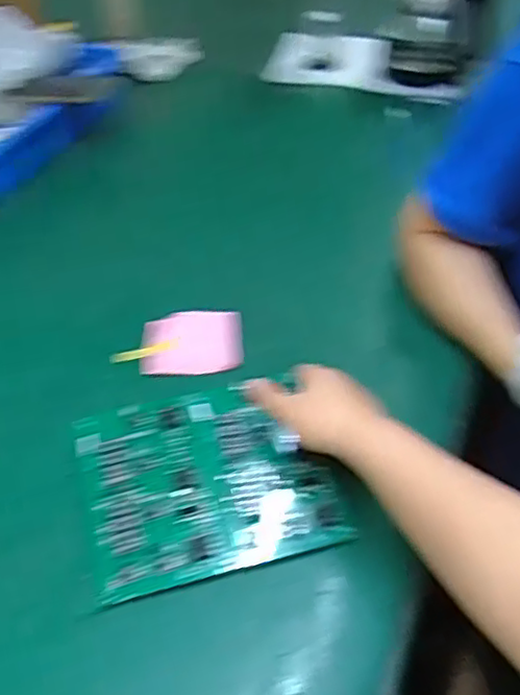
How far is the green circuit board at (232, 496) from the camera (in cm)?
56.8
